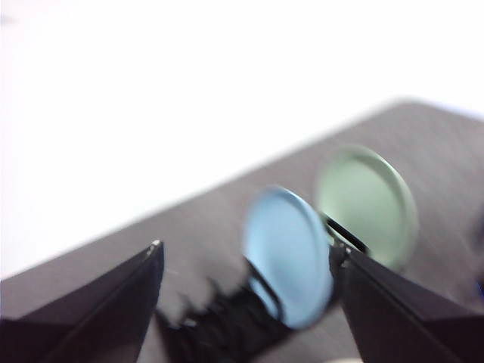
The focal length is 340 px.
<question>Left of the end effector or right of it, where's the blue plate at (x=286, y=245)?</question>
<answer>right</answer>
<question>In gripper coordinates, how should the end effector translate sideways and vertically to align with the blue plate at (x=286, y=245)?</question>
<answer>6.2 cm right, 21.8 cm down</answer>
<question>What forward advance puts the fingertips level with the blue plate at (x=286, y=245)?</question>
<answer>36.8 cm</answer>
